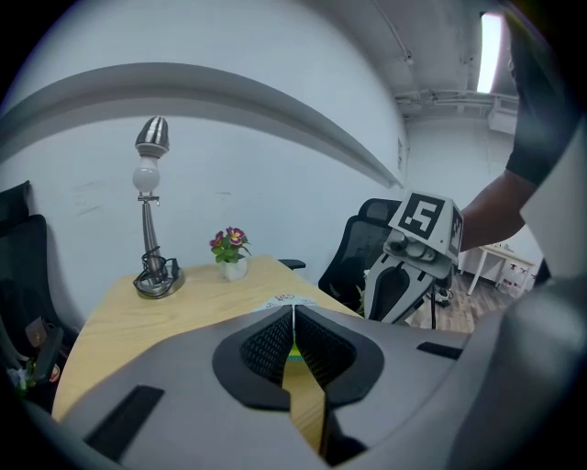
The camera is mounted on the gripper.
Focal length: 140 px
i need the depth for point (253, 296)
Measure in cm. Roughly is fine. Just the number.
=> 33
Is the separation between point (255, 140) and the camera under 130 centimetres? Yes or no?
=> Yes
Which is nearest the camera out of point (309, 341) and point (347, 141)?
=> point (309, 341)
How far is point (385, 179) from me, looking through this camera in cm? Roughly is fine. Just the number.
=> 191
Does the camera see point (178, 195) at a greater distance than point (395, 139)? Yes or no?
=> No
